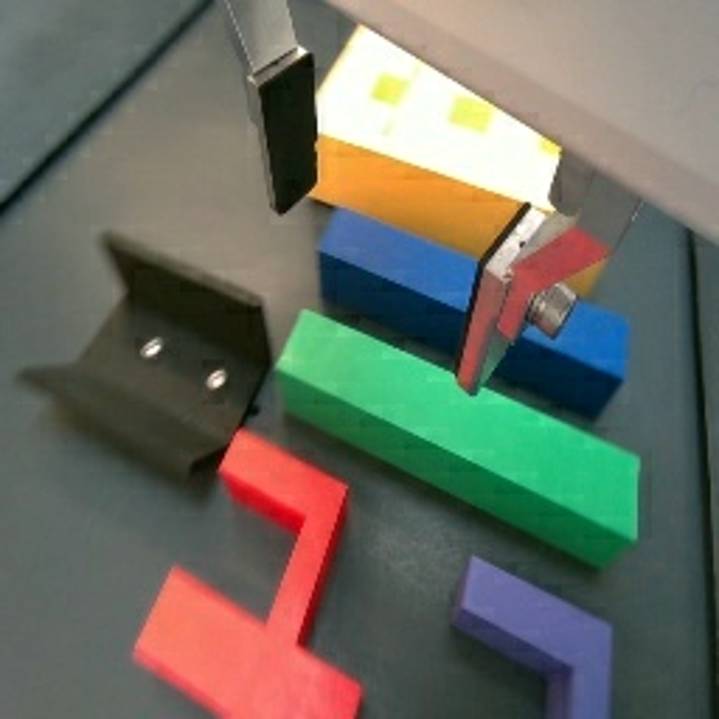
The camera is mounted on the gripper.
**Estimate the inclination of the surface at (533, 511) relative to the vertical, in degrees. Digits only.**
0

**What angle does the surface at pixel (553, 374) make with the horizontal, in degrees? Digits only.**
89

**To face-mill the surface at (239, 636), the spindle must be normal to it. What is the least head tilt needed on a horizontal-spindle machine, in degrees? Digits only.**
89

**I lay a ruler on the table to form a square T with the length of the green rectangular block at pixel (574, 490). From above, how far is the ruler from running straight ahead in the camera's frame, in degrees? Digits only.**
22

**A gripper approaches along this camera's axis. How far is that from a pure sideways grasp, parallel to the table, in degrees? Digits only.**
55

